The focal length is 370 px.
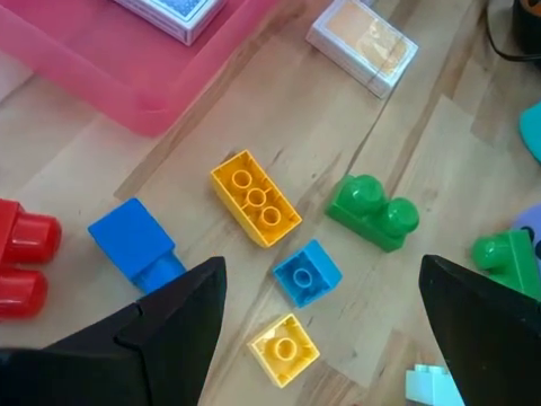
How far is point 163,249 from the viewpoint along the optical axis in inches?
8.44

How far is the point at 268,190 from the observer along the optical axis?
10.02 inches

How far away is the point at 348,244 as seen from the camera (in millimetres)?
281

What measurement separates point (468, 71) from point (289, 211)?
0.923 feet

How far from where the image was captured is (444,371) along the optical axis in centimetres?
23.8

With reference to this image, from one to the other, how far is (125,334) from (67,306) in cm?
18.9

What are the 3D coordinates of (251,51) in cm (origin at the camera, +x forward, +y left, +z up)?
(31.5, 1.6, 13.0)

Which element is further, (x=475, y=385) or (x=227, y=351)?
(x=227, y=351)

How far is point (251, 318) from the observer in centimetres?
24.5

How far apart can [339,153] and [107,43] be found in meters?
0.198

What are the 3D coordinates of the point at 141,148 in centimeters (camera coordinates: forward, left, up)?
(26.3, 9.1, 3.9)

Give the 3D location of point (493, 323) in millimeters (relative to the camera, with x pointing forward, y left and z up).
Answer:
(72, -46, -25)

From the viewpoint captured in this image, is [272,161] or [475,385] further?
[272,161]

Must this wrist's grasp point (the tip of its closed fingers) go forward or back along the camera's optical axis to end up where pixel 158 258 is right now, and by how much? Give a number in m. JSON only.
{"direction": "forward", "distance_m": 0.106}

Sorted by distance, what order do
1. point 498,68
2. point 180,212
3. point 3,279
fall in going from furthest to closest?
1. point 498,68
2. point 180,212
3. point 3,279

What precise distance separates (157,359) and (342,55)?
316mm

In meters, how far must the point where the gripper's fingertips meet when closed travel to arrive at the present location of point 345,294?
0.170

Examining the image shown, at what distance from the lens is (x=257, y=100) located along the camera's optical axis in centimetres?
30.1

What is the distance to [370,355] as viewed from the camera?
25.7cm

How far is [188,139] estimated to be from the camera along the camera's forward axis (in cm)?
27.5

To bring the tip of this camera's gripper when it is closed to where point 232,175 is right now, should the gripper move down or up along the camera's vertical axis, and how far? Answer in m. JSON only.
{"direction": "up", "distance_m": 0.039}

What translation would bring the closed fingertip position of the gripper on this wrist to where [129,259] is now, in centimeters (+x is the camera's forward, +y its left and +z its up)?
(10.0, 9.6, -1.2)

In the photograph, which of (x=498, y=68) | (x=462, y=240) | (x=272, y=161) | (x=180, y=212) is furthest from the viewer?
(x=498, y=68)

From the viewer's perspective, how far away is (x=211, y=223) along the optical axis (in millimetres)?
259

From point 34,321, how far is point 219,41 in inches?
8.21

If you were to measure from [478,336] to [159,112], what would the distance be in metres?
0.209

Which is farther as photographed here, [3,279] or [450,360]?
[3,279]
